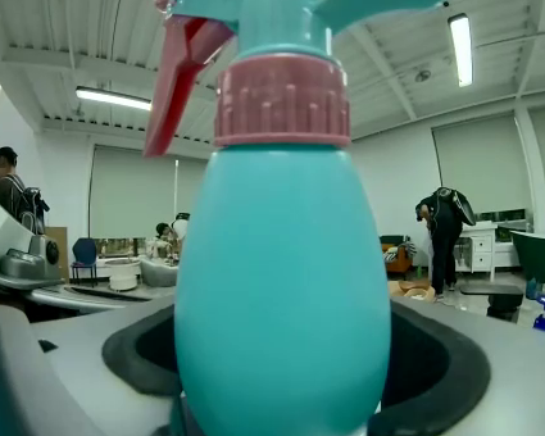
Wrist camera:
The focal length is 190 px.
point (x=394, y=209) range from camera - 3.218 m.
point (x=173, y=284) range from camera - 3.017 m.
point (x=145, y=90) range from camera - 2.110 m.
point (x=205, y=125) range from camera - 3.373 m.
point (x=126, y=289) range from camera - 2.646 m.
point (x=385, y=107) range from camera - 2.690 m.
